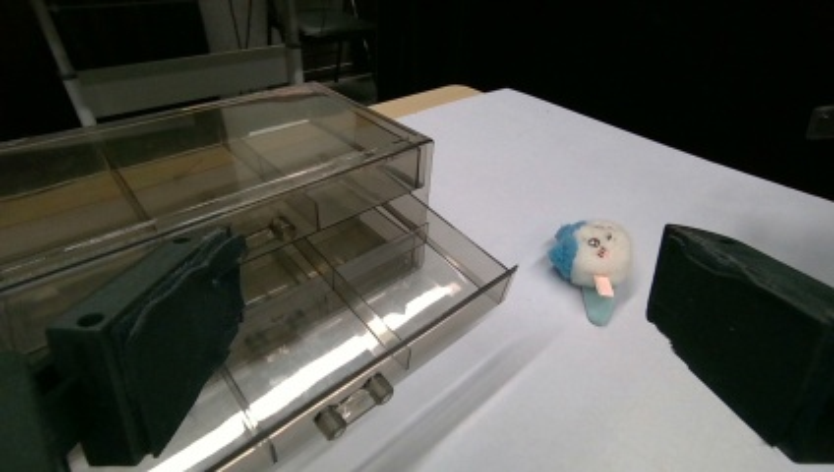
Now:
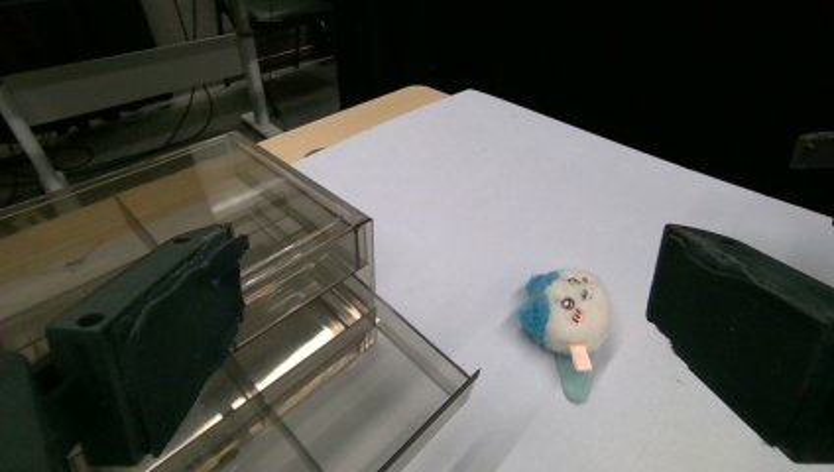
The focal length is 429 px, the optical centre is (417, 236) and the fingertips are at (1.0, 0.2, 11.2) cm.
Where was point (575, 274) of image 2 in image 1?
[601, 223]
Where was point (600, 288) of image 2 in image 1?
[623, 233]
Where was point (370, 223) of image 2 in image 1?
[431, 144]
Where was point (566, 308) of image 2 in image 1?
[592, 246]
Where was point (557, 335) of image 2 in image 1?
[583, 267]
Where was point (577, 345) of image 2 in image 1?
[601, 276]
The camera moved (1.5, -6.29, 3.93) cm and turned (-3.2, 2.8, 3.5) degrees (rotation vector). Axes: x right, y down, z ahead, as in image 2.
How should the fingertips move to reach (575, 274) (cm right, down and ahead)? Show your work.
Match in image 1: (601, 223)
Lens distortion: small
Without the rotation = (601, 223) rotated by (3.2, -2.8, -3.5) degrees = (576, 189)
Parallax in y = 189 − 274 = -85 px
Pixels from centre = 189 − 236 = -47 px
Depth = (focal length × move down − pixels from centre × move ahead) ÷ parallax = (429 × (-6.29) − (-47) × 3.93) ÷ (-85) = (-2698.41 − (-184.71)) ÷ (-85) = -2513.7 ÷ (-85) = 29.6 cm
Right of the camera = (x − centre x) × depth ÷ focal length = (575 − 417) × 29.6 ÷ 429 = 10.9 cm
Down from the camera = (y − centre y) × depth ÷ focal length = (274 − 236) × 29.6 ÷ 429 = 2.6 cm
Offset = (right, down, depth) − fingertips = (10.9, 2.6, 29.6) − (1.0, 0.2, 11.2) = (9.9, 2.4, 18.4) cm
Would the fingertips close on that exact spot? no
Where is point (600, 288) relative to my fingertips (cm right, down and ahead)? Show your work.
Match in image 1: (623, 233)
Lens distortion: small
Without the rotation = (623, 233) rotated by (3.2, -2.8, -3.5) degrees = (597, 198)
Parallax in y = 198 − 288 = -90 px
Pixels from centre = 198 − 236 = -38 px
Depth = (focal length × move down − pixels from centre × move ahead) ÷ parallax = (429 × (-6.29) − (-38) × 3.93) ÷ (-90) = (-2698.41 − (-149.34)) ÷ (-90) = -2549.07 ÷ (-90) = 28.3 cm
Right of the camera = (x − centre x) × depth ÷ focal length = (600 − 417) × 28.3 ÷ 429 = 12.1 cm
Down from the camera = (y − centre y) × depth ÷ focal length = (288 − 236) × 28.3 ÷ 429 = 3.4 cm
Offset = (right, down, depth) − fingertips = (12.1, 3.4, 28.3) − (1.0, 0.2, 11.2) = (11.1, 3.2, 17.1) cm
Would the fingertips close on that exact spot? no
